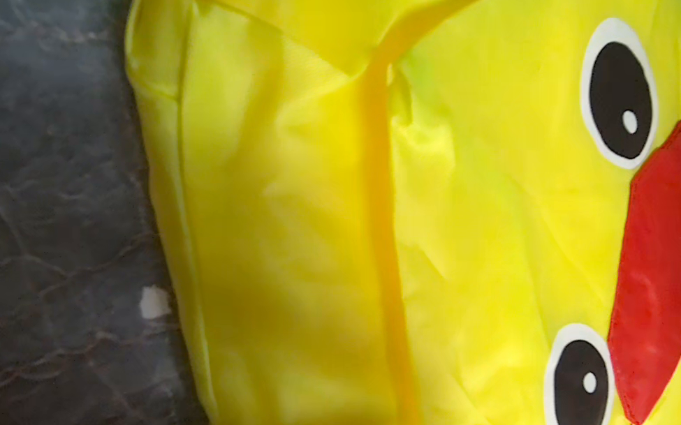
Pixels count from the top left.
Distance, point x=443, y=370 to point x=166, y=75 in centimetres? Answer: 8.7
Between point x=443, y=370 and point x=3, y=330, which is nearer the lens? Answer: point x=3, y=330
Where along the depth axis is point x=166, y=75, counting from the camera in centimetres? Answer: 9.4
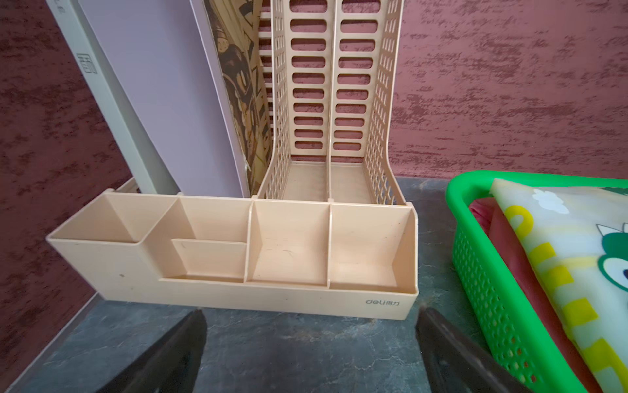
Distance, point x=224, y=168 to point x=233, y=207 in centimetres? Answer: 3.9
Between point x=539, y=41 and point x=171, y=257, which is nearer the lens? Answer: point x=171, y=257
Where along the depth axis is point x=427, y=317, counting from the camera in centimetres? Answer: 8.8
